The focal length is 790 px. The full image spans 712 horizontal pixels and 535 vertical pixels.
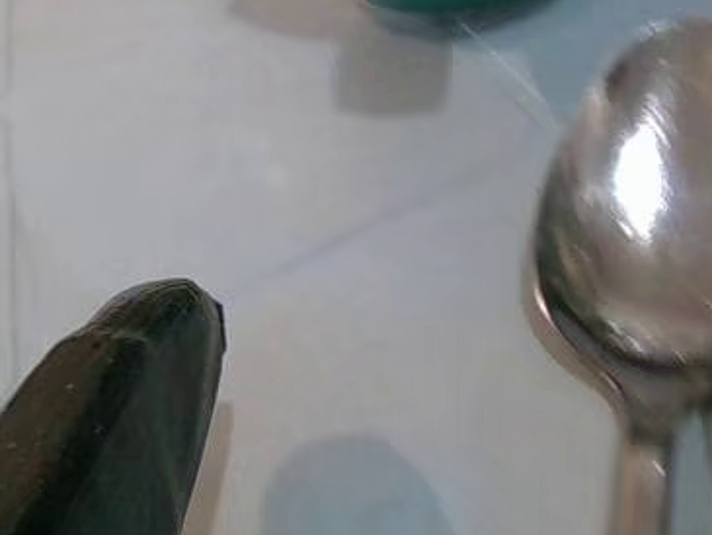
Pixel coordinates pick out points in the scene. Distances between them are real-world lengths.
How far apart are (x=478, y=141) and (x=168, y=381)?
0.298 feet

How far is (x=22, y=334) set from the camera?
138 millimetres

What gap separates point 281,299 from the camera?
13.3 centimetres

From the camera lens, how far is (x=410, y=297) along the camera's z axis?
0.420 ft

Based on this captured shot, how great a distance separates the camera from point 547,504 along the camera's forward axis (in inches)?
3.86

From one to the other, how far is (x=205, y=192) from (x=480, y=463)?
82mm

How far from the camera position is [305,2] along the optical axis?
0.689ft

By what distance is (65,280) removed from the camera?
0.146 m

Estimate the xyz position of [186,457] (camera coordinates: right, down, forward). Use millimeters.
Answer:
(-20, 22, 92)

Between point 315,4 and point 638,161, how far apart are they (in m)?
0.120

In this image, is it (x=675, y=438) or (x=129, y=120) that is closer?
(x=675, y=438)

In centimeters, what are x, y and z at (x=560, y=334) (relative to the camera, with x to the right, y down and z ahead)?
(3.1, 1.0, 11.7)

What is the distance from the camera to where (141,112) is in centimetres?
18.5

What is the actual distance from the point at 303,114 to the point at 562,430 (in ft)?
0.313

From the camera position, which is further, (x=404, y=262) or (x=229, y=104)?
(x=229, y=104)

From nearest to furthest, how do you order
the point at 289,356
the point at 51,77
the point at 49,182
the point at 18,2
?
the point at 289,356, the point at 49,182, the point at 51,77, the point at 18,2

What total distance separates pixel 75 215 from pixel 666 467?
12.0 cm

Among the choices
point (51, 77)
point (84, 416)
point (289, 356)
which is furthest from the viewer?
point (51, 77)

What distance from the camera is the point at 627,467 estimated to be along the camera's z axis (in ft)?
0.323

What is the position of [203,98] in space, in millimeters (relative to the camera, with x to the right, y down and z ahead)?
(-35, -39, 184)

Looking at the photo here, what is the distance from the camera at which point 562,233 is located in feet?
0.385

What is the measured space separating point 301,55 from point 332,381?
9.9cm

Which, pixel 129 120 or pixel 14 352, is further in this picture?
pixel 129 120
